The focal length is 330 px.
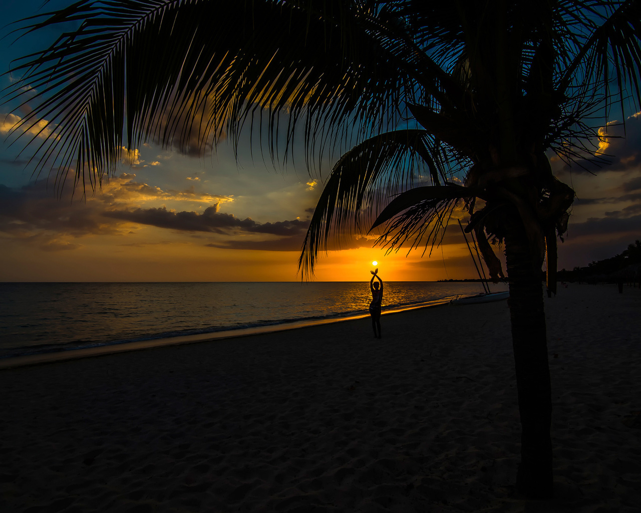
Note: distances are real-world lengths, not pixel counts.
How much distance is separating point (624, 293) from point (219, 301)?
44.5 metres

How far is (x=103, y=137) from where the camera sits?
167 centimetres

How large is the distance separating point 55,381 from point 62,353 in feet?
19.8

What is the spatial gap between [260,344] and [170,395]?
5712mm

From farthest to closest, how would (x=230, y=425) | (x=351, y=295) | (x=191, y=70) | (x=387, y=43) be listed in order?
1. (x=351, y=295)
2. (x=230, y=425)
3. (x=387, y=43)
4. (x=191, y=70)

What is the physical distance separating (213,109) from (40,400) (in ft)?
24.0

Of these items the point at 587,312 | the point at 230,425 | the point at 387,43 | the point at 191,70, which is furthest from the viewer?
the point at 587,312

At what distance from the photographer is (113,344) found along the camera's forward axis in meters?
14.8

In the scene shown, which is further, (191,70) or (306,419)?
(306,419)

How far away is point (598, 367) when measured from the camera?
6.51 metres

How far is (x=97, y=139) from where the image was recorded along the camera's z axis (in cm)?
168

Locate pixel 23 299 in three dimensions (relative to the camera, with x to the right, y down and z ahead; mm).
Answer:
(-42373, 6176, 47531)

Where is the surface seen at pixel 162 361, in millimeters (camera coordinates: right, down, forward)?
(-4546, 3024, 9562)

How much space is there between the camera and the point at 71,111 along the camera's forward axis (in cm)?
157

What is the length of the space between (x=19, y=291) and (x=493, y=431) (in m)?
100

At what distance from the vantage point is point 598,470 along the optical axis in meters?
3.14

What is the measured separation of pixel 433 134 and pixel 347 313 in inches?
999

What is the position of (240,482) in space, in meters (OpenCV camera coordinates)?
(-0.80, 2.25, 3.32)

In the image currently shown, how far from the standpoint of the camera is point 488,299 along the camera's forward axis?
93.9ft

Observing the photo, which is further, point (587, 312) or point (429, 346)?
point (587, 312)

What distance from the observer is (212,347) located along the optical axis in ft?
38.4

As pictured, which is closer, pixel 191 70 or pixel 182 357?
pixel 191 70

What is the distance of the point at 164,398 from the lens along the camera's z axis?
6180 millimetres
